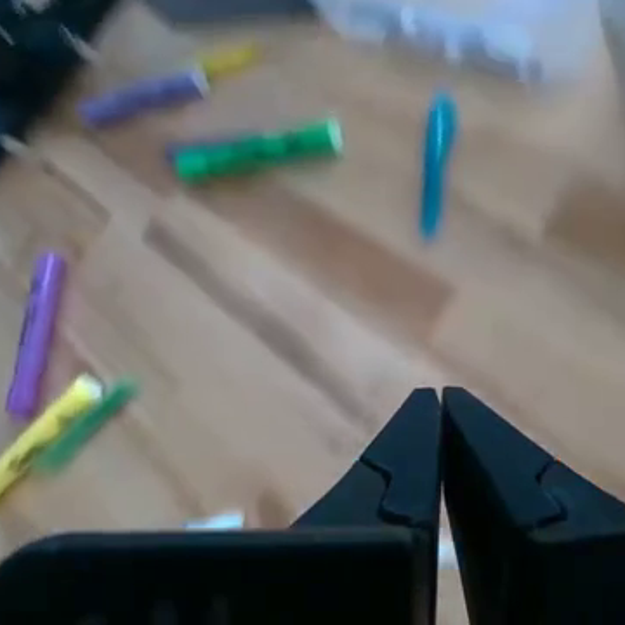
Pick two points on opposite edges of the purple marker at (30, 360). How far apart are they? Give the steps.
Real size ≈ 12.2 cm
Endpoints: (18, 419), (53, 255)
Size in pixels = √((53 − 18)² + (419 − 255)²) = 168 px
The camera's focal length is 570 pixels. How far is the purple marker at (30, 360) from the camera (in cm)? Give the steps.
Distance = focal length × real size / size in pixels = 570 × 12.2 / 168 = 41.4 cm
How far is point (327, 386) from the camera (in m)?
0.30
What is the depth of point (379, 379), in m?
0.29
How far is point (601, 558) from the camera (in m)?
0.04
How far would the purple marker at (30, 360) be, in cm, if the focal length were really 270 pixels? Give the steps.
Distance = focal length × real size / size in pixels = 270 × 12.2 / 168 = 19.6 cm
